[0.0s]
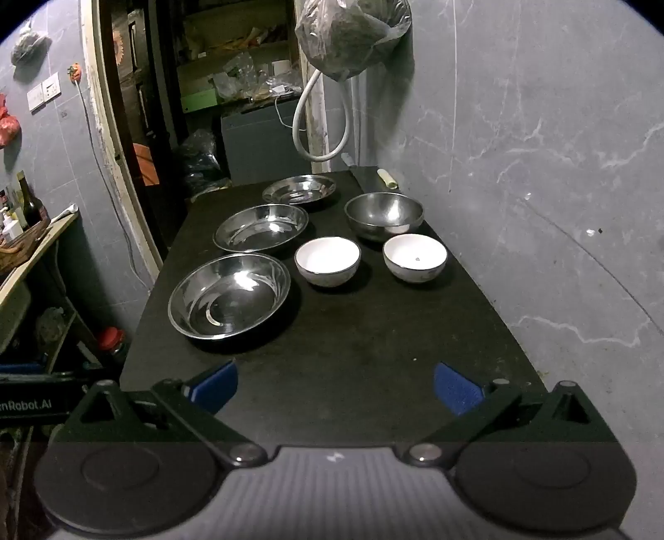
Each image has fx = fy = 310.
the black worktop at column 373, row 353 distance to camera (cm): 33
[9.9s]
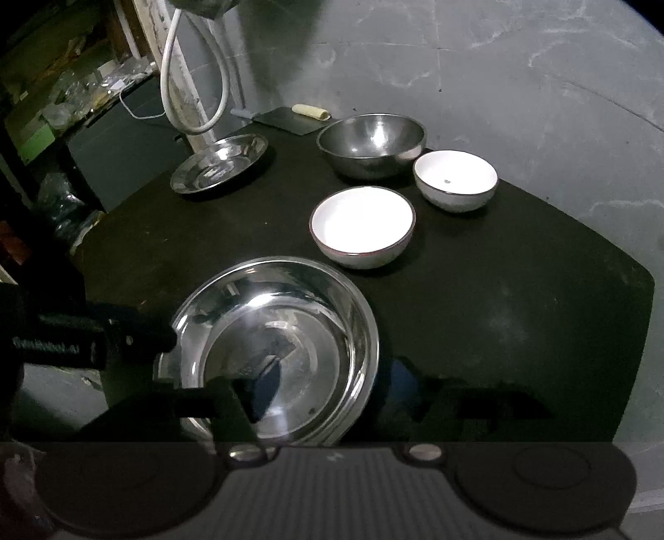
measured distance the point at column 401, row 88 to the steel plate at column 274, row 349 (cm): 36
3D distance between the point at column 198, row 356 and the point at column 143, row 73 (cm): 122
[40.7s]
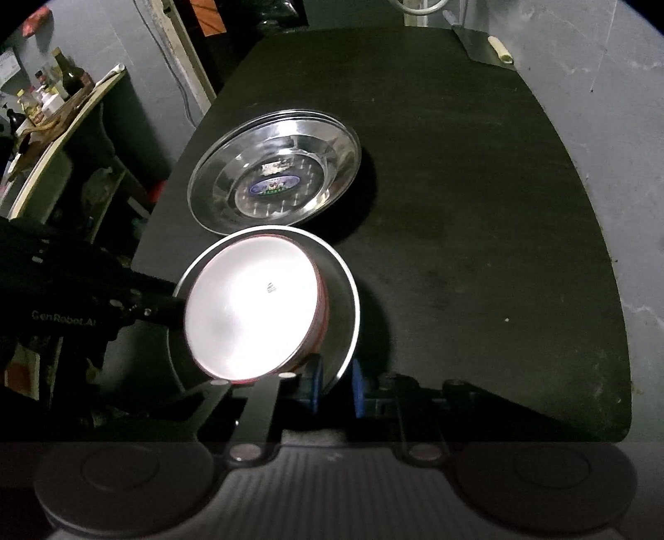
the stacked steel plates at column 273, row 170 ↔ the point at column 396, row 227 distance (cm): 14
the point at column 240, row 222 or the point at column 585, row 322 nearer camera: point at column 585, row 322
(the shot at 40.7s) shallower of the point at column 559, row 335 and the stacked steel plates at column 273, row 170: point at column 559, row 335
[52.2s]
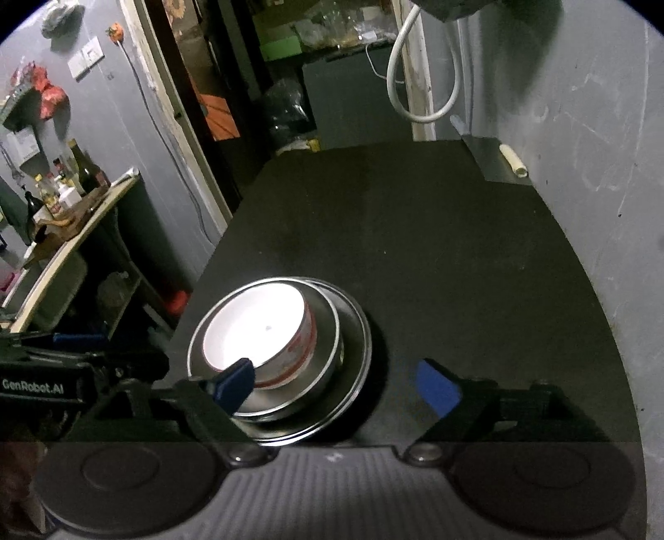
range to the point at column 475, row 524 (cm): 4
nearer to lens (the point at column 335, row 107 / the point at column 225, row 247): point at column 225, row 247
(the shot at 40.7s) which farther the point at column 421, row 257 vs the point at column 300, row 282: point at column 421, row 257
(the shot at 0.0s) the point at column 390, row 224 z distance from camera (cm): 51
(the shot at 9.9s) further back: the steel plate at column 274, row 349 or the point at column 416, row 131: point at column 416, row 131
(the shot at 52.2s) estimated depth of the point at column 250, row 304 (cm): 23
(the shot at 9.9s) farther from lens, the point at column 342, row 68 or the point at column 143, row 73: point at column 143, row 73
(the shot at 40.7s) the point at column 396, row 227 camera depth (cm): 25
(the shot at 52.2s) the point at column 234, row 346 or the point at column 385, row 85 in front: point at column 234, row 346
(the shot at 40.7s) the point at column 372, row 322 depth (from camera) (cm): 23
